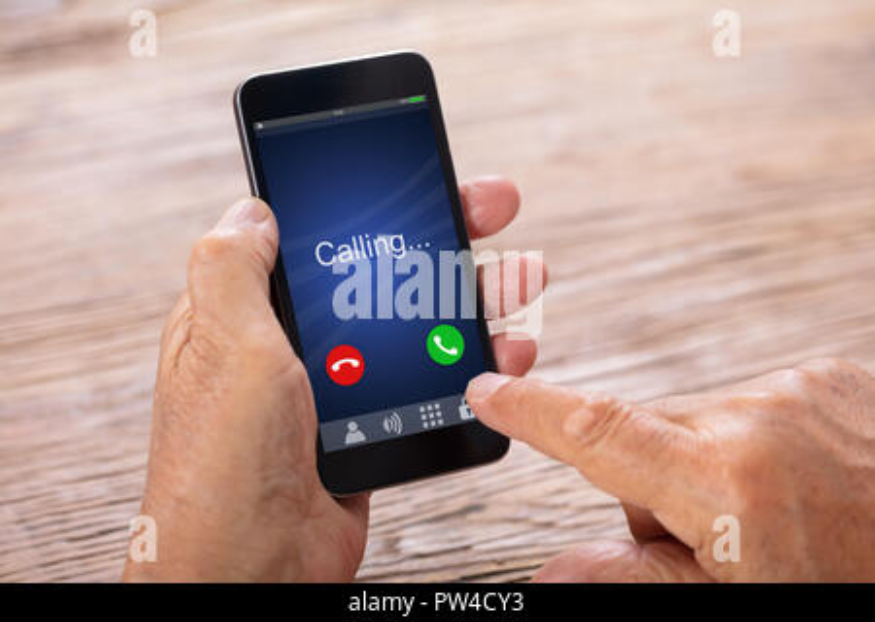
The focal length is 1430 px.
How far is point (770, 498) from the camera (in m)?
0.374
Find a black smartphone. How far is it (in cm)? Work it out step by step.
Position in the image: (372, 267)
Edge pixels: (329, 65), (415, 477)
Size in pixels = sqrt((415 - 329)**2 + (477 - 65)**2) = 421 px
True size ~ 13.2 cm
Depth = focal length * true size / size in pixels = 1430 * 13.2 / 421 = 44.8 cm
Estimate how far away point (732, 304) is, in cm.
51.1
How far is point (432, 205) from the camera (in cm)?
45.9
